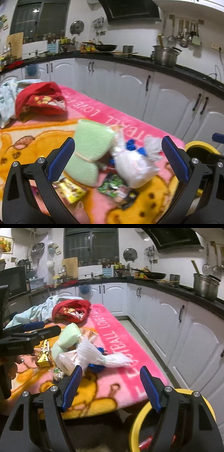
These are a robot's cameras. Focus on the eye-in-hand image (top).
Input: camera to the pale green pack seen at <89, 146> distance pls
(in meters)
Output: about 0.184 meters
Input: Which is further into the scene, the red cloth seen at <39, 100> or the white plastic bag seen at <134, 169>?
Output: the red cloth
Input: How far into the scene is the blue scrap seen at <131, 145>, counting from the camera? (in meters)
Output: about 0.246 meters
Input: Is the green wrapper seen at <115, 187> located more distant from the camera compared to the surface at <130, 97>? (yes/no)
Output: no
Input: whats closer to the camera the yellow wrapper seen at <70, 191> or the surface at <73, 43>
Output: the yellow wrapper seen at <70, 191>
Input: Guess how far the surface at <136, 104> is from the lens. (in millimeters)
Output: about 906 millimeters
